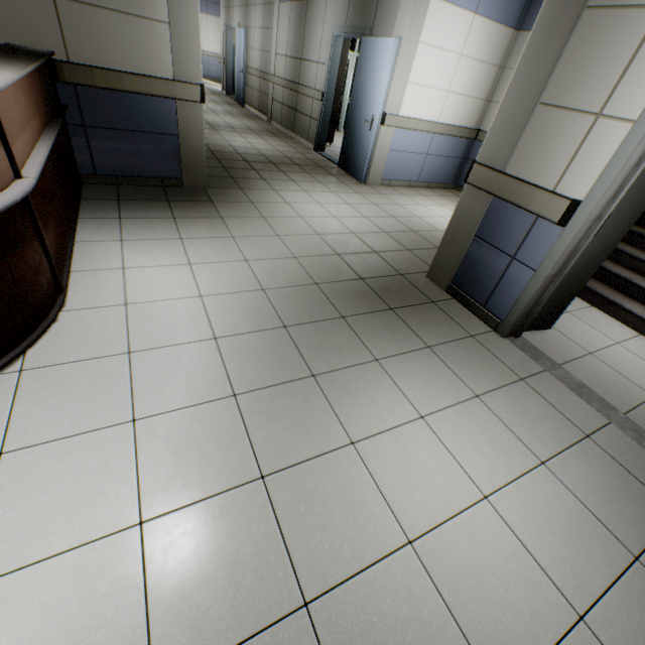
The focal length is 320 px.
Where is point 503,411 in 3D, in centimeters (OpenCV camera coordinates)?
(118, 58, 211)

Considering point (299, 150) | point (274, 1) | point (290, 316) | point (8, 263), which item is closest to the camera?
point (8, 263)

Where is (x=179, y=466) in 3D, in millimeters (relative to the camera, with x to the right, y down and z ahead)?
(-654, 659, 1479)

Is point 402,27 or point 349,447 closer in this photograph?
point 349,447

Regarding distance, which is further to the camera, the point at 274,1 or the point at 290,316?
the point at 274,1

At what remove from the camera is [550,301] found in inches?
107

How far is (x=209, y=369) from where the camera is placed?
6.39 feet

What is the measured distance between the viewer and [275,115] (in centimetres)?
916

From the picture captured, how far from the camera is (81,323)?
205 cm

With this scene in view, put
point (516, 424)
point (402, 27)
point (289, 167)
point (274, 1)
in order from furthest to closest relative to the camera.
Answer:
point (274, 1) > point (289, 167) > point (402, 27) > point (516, 424)

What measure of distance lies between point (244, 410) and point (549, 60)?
3013 millimetres

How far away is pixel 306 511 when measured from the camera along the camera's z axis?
143cm

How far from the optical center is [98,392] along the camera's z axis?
5.56 ft

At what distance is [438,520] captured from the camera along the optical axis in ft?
4.91

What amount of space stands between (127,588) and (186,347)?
4.00ft

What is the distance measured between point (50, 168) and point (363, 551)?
130 inches

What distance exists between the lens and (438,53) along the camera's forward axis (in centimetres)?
512

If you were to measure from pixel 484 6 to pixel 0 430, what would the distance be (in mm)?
7536

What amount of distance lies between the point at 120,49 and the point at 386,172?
4287 millimetres

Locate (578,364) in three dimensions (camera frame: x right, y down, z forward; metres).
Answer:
(2.14, 0.35, 2.69)

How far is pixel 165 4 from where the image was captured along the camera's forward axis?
3166 mm

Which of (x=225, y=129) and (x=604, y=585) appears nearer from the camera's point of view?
(x=604, y=585)

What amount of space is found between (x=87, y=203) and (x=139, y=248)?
1144 mm
